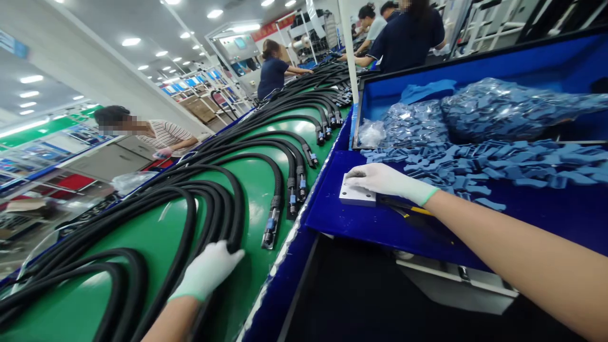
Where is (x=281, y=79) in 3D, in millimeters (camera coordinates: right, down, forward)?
(-388, -1717, 2114)

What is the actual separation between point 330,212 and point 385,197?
0.152 metres

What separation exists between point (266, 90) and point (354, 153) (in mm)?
2253

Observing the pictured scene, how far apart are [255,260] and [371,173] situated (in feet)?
1.484

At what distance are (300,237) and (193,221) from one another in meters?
0.510

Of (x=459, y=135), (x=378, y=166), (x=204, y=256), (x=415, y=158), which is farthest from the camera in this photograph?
(x=459, y=135)

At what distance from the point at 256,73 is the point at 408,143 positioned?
9.657ft

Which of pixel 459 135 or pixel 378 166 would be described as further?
pixel 459 135

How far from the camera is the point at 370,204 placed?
38.3 cm

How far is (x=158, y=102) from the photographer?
1.885 meters

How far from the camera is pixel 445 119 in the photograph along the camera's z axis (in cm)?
51.2

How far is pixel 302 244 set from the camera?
414mm

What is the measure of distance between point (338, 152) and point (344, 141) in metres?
0.166

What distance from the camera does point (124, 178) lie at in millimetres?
1174

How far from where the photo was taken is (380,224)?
1.148 ft

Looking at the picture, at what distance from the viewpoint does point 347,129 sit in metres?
0.787

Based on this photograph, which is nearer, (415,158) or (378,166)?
(378,166)

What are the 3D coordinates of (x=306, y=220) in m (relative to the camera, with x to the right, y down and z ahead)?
(-0.006, 0.186, 0.422)

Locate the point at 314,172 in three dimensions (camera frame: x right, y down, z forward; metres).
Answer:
(0.027, 0.009, 0.637)

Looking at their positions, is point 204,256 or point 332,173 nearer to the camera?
point 204,256

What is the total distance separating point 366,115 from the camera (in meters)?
0.687

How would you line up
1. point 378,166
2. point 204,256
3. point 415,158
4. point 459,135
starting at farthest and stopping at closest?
point 459,135 > point 415,158 > point 204,256 > point 378,166

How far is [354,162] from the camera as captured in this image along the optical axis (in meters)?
0.567
